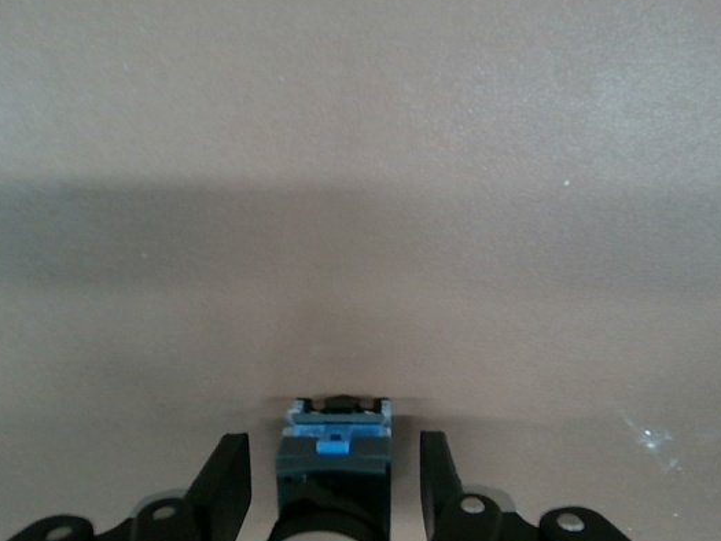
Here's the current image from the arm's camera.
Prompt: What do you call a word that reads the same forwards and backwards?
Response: It's called a palindrome, like "level".

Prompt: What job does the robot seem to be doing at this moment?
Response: Unclear; no task is evident

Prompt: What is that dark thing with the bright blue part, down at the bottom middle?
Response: It's a small dark block-shaped device with a bright blue piece on it, though I can't tell exactly what it's for.

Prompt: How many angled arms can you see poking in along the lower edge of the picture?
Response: There are two, one on the left and one on the right.

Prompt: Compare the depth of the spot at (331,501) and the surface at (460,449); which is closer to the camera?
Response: spot at (331,501)

